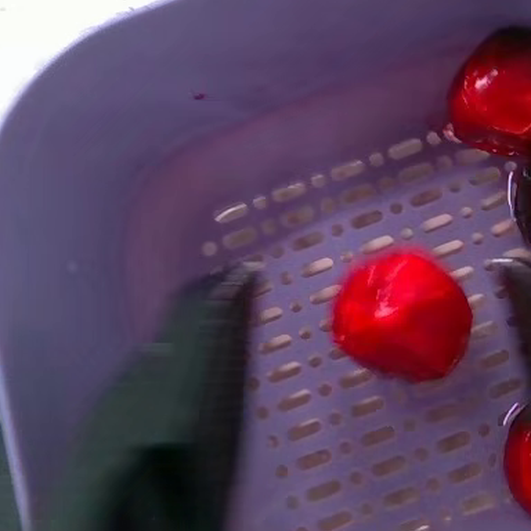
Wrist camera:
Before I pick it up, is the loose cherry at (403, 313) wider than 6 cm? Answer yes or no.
No.
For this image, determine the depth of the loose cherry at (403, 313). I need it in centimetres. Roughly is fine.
About 11 cm.
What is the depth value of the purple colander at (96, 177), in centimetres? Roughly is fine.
About 13 cm.
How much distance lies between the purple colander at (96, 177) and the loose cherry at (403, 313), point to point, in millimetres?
About 77 mm.
